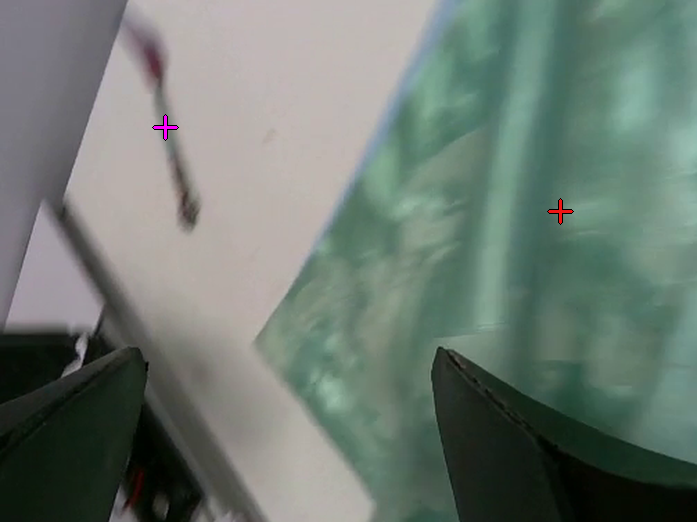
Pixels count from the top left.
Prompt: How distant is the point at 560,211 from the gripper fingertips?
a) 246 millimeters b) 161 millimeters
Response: b)

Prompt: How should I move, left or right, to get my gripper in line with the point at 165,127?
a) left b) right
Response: a)

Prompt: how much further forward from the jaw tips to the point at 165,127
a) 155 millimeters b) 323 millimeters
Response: b)

